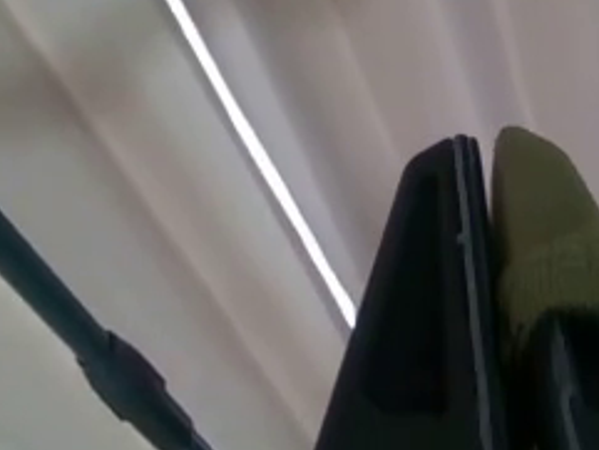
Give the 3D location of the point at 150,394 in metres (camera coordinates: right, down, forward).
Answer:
(-0.079, 0.092, 0.461)

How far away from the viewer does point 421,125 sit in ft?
2.56

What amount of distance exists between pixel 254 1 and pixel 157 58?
0.09 metres

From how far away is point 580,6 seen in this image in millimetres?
736

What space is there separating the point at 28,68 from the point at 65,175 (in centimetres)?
10.2

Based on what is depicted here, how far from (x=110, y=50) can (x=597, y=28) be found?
0.45 meters

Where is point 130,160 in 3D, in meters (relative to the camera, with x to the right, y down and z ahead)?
(-0.140, -0.056, 0.718)

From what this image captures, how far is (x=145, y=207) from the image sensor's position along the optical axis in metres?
0.76

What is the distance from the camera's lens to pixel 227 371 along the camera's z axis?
93.6 centimetres

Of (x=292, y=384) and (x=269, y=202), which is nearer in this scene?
(x=269, y=202)

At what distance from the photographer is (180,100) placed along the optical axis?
685mm

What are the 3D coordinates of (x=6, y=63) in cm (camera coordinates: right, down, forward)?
(-21.0, -11.9, 62.5)

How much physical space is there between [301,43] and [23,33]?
0.694ft

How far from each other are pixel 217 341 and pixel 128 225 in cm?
19.9

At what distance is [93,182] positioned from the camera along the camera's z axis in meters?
0.72

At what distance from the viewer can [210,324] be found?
0.88m

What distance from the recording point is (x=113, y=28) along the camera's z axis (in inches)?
24.68

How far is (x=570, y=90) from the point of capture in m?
0.80

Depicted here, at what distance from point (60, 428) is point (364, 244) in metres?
0.39
